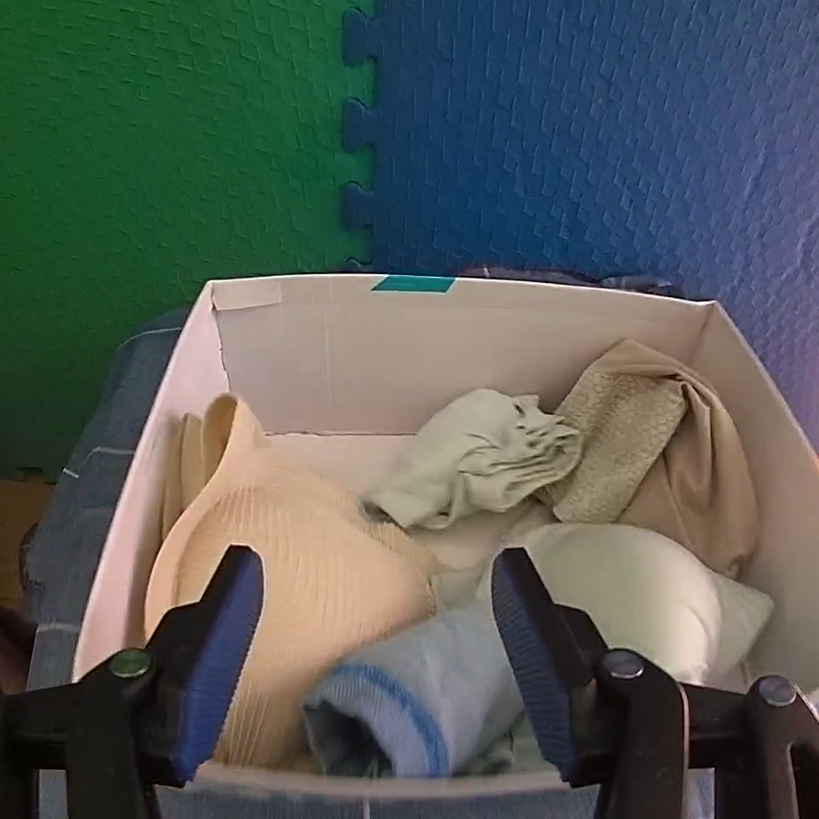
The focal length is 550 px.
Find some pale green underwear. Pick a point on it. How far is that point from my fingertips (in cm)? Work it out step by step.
Where the fingertips would meet: at (373, 550), depth ≈ 13.1 cm
Pale green underwear: at (483, 460), depth ≈ 27.1 cm
Forward = object depth - fingertip depth = 27.1 - 13.1 = 14.0 cm
Right of the fingertips ≈ 5.5 cm
Down from the fingertips ≈ -0.8 cm
Distance = √(forward² + right² + down²) = √(14.0² + 5.5² + (-0.8)²) = 15.1 cm
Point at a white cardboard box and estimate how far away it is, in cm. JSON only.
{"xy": [802, 500], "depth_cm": 19.3}
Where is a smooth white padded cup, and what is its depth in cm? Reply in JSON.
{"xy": [633, 598], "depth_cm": 17.3}
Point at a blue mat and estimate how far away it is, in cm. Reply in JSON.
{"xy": [696, 92], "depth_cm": 32.6}
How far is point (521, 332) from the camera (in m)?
0.286
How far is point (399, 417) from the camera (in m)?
0.322
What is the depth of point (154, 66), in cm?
32.2
